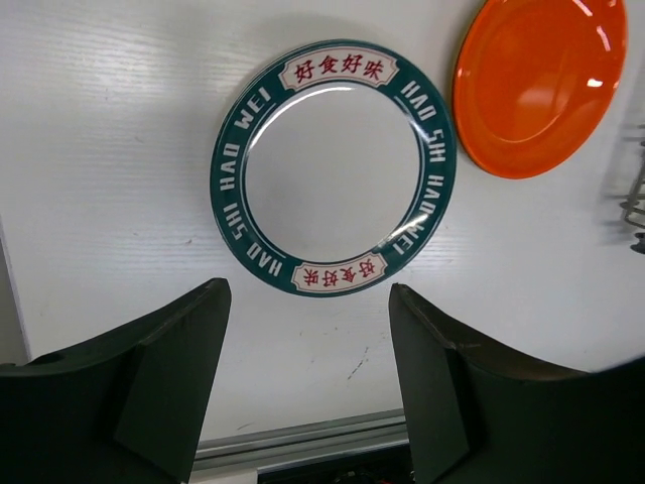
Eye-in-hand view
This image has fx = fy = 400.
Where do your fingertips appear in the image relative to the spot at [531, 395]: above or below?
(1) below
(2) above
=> (2)
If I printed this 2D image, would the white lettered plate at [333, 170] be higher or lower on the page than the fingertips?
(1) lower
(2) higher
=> (2)
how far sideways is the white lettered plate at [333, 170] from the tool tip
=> 13 millimetres to the right
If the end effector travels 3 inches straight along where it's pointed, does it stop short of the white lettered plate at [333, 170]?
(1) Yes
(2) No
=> (1)
